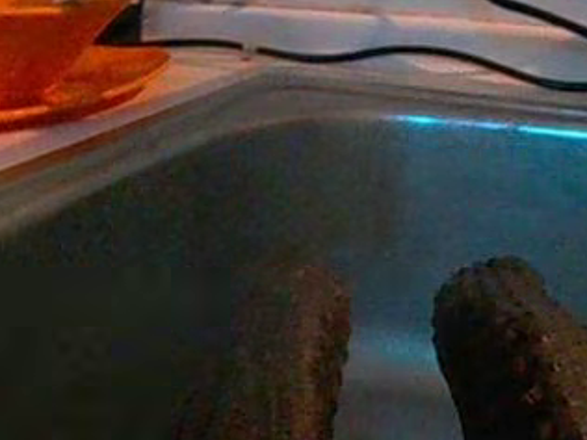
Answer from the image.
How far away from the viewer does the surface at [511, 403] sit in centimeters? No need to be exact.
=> 7
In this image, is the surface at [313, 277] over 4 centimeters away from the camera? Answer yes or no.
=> Yes.
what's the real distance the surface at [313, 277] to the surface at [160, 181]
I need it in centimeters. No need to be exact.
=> 27
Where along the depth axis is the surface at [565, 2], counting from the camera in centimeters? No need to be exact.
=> 46
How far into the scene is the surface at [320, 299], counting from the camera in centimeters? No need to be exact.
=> 9
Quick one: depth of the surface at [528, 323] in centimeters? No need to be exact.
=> 8
